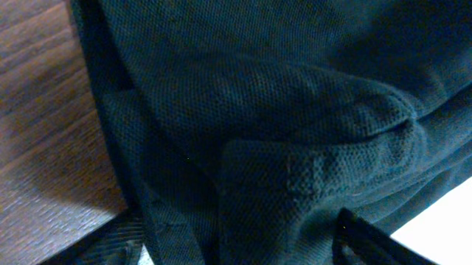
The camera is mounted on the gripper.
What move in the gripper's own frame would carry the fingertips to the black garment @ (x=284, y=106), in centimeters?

1.6 cm to the right, then 4.6 cm up, then 0.3 cm forward.

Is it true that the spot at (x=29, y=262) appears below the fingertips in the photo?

Yes.

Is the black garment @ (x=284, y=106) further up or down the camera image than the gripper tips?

Up.

